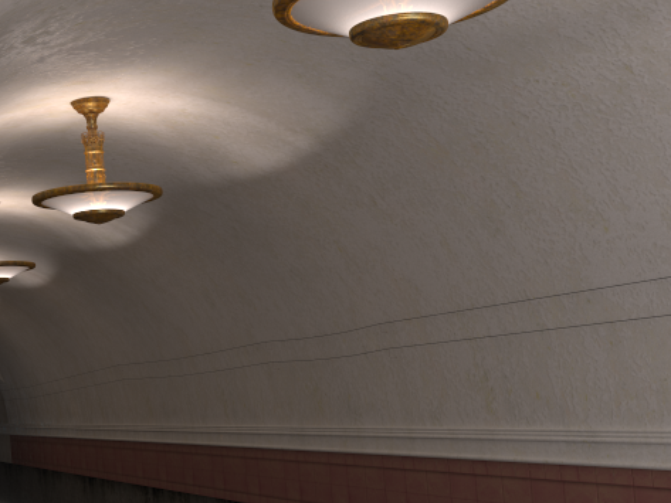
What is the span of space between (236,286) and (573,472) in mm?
5439

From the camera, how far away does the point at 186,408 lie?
1676 centimetres

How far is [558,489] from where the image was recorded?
364 inches

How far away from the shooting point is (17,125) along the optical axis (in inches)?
396

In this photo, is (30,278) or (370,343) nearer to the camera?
(370,343)

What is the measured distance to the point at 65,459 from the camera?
23523mm

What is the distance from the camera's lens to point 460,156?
880cm

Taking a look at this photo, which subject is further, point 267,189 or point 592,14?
point 267,189

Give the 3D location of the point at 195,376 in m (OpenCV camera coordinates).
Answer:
(-1.82, 1.62, 16.19)

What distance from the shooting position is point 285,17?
17.3ft

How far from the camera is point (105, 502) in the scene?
2136cm

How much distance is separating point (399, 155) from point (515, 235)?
1039 mm

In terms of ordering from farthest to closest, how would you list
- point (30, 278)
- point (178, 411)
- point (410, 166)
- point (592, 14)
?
1. point (30, 278)
2. point (178, 411)
3. point (410, 166)
4. point (592, 14)

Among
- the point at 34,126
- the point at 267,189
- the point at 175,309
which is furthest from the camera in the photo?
the point at 175,309

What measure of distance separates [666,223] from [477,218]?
1788mm

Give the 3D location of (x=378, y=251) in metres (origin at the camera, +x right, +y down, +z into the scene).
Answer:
(0.35, 0.00, 10.67)

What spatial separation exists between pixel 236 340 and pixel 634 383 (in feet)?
22.3

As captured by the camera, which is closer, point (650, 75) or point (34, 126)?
point (650, 75)

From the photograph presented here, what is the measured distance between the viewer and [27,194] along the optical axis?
1367 centimetres

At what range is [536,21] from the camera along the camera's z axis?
710 cm

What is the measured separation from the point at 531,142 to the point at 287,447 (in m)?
6.45

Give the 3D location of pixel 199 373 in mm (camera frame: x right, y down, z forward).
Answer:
(-1728, 1548, 15847)

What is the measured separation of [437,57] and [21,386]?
797 inches
